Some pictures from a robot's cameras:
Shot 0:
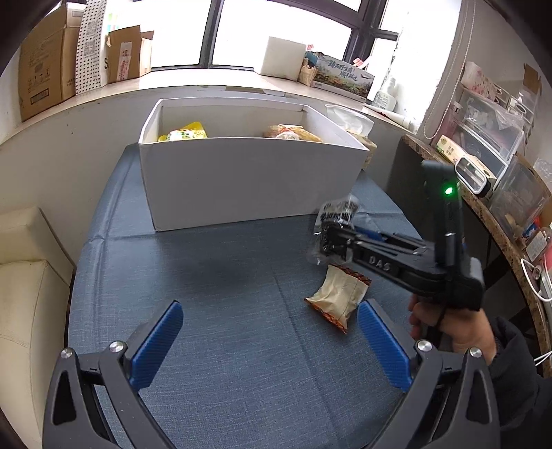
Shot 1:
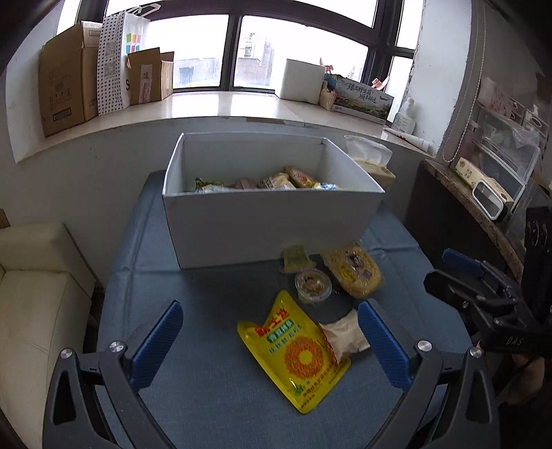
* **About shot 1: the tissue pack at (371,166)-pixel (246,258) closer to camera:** Pixel (246,258)
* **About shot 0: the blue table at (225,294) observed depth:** 0.21 m
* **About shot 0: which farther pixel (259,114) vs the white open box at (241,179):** Pixel (259,114)
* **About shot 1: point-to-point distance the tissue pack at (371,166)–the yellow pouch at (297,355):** 0.43 m
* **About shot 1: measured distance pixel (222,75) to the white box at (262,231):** 0.88 m
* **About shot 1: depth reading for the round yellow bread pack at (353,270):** 0.27 m
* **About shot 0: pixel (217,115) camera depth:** 0.33 m
